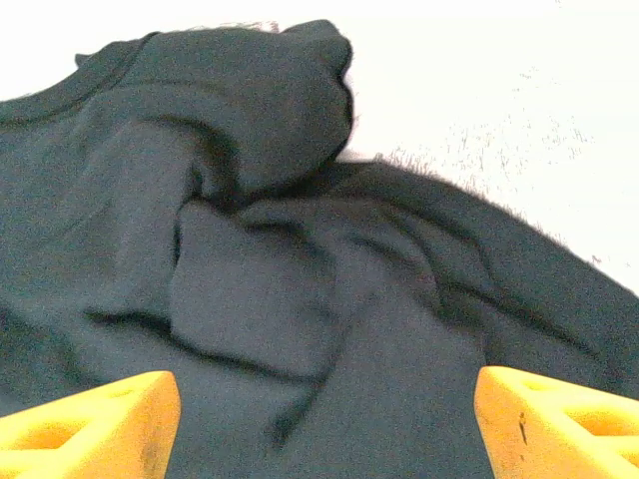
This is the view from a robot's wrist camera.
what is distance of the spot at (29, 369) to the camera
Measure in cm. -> 23.7 cm
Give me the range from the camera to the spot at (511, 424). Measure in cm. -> 7.8 cm
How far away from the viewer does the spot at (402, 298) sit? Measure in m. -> 0.205 m
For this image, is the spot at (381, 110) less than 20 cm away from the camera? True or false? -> false
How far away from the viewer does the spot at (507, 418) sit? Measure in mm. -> 80 mm
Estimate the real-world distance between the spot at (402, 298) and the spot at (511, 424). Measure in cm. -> 12.7 cm
